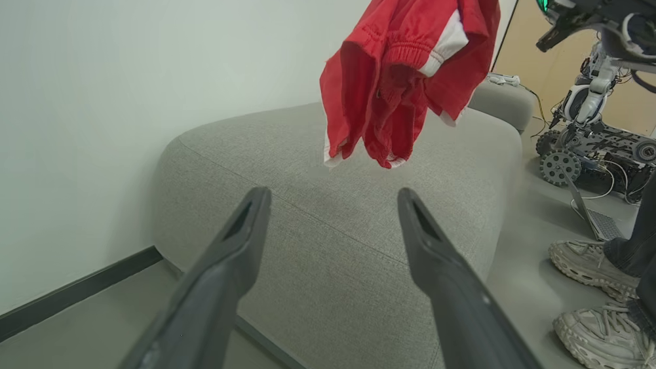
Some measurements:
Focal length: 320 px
Let me know the depth of point (314,42).
1: 82 centimetres 2: 55 centimetres
1
From this vantage point, how far off is point (285,233)?
1: 23 centimetres 2: 78 centimetres 3: 42 centimetres
3
Tell me how far it is between point (293,210) and point (314,42).
1: 24 centimetres 2: 56 centimetres 3: 36 centimetres 4: 15 centimetres
2
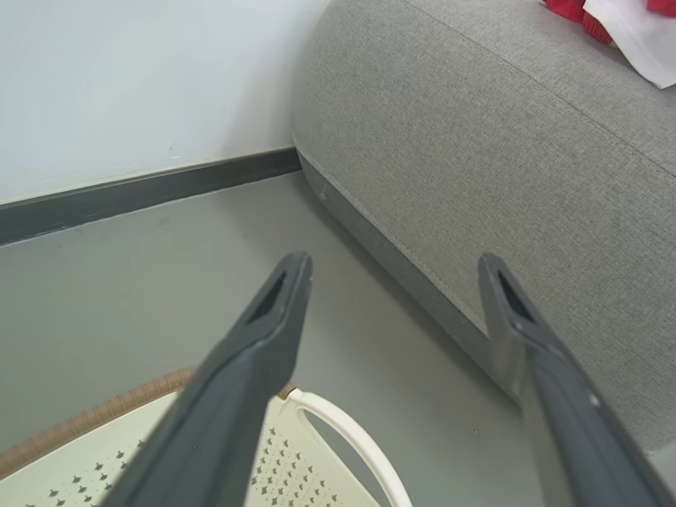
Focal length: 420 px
Let me know the depth of point (294,157).
1: 152 centimetres 2: 66 centimetres 3: 100 centimetres
2
From this vantage point, how far off is point (646,188)?
1: 27 centimetres 2: 13 centimetres
1
Tell me how far it is between point (204,244) and point (295,503).
1: 48 centimetres 2: 32 centimetres
2
